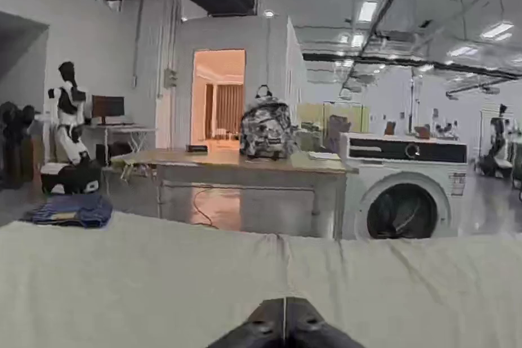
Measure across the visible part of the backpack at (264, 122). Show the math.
Actual span ≈ 23.4 cm
Endpoints: (240, 122), (290, 122)
Span in pixels = 290 - 240 = 50 px
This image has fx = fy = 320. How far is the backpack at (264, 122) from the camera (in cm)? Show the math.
Depth = focal length · actual span / span in pixels = 320 · 23.4 / 50 = 149.8 cm
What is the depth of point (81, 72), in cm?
468.6
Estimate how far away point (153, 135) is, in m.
5.86
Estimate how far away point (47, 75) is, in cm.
391.7
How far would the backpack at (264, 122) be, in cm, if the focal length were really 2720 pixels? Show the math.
Depth = focal length · actual span / span in pixels = 2720 · 23.4 / 50 = 1273.0 cm
